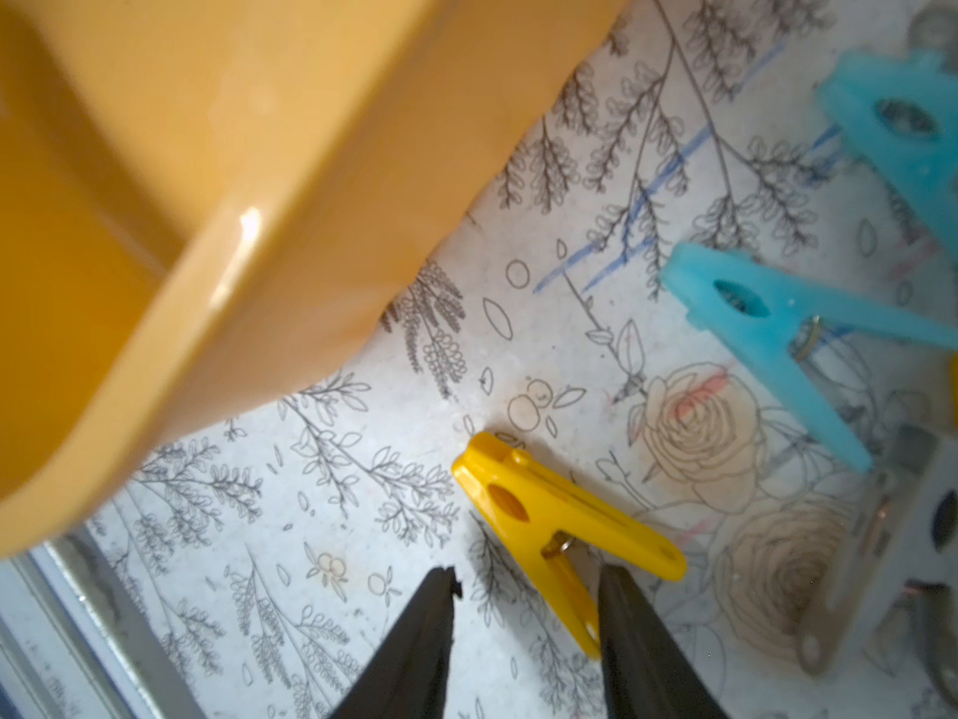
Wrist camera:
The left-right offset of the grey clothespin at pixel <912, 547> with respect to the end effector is 75 millimetres to the right.
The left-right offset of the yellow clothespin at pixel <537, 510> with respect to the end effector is 2 millimetres to the right.
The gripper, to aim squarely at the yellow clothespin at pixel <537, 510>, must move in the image up.
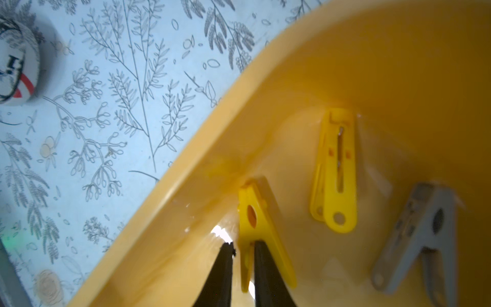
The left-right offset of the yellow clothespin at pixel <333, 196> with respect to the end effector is 39 millimetres to the right.
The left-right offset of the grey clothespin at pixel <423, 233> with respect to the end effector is 84 millimetres to the right.
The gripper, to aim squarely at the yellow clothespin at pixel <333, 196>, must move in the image up.
